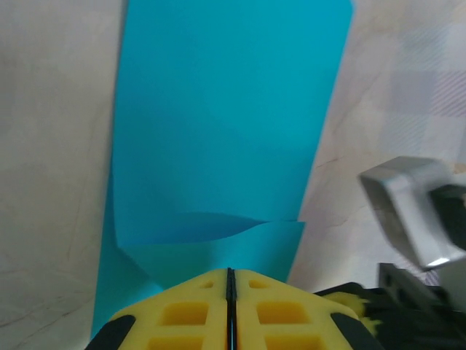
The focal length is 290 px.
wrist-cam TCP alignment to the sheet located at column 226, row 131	0.2 centimeters to the left, 4.1 centimeters up
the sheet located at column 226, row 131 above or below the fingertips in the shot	above
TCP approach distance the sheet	3.2 centimeters
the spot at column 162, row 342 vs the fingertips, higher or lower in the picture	lower
